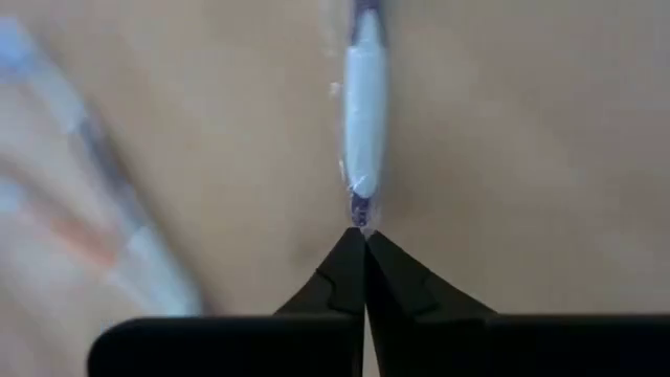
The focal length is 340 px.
Camera distance of the point at (x=25, y=154)? No need to be exact.
Answer: 18 cm
Estimate the depth separation of the point at (x=175, y=265) relative to the point at (x=381, y=63). No need to be exact.
Answer: 3 cm
How far are the point at (x=381, y=63) and the point at (x=510, y=106) from each other? No need to be exact.
Answer: 5 cm
please estimate depth for the point at (x=510, y=106)
No need to be exact.
Answer: 11 cm
What's the difference between how far the point at (x=236, y=259) is and how far the point at (x=623, y=294) is from the camera? No need to be exact.
Answer: 4 cm
